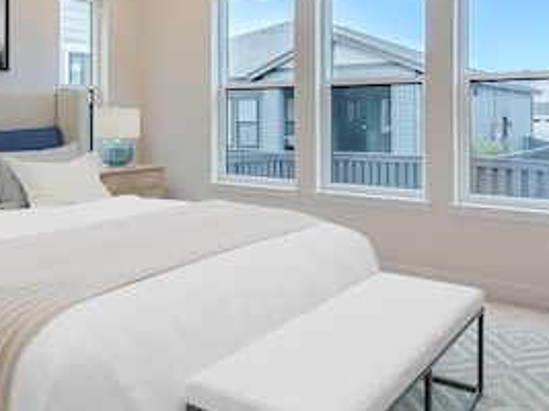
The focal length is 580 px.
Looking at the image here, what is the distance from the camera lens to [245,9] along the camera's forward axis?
4874mm

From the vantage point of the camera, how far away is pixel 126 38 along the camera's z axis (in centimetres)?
512

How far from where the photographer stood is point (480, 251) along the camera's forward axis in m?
4.08

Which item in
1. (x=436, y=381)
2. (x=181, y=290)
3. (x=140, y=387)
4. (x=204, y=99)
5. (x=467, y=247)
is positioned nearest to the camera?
(x=140, y=387)

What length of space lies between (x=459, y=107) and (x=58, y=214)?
268 cm

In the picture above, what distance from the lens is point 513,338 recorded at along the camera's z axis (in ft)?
10.9

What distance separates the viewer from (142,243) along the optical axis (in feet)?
7.83

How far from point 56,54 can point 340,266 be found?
3.13m

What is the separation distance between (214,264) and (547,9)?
2.86 metres

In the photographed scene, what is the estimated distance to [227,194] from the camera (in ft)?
16.6

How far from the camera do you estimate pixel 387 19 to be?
14.1ft

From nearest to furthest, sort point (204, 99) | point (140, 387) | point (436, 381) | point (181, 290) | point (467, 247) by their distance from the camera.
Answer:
1. point (140, 387)
2. point (181, 290)
3. point (436, 381)
4. point (467, 247)
5. point (204, 99)

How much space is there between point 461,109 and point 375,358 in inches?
104

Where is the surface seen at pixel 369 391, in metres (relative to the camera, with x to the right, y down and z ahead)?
(0.23, 0.47, 1.64)

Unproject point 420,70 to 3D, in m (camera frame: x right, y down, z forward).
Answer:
(1.01, -0.97, 4.18)

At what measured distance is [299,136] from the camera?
4.67 meters

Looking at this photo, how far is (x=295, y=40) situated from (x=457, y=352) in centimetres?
259

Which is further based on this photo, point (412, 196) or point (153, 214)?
point (412, 196)

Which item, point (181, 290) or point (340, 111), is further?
point (340, 111)

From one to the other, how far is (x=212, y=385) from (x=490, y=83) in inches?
122

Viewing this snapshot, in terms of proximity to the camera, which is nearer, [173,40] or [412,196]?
[412,196]

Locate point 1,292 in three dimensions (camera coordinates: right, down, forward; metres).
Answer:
(-0.84, 0.26, 1.73)

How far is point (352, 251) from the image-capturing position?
2.80 meters
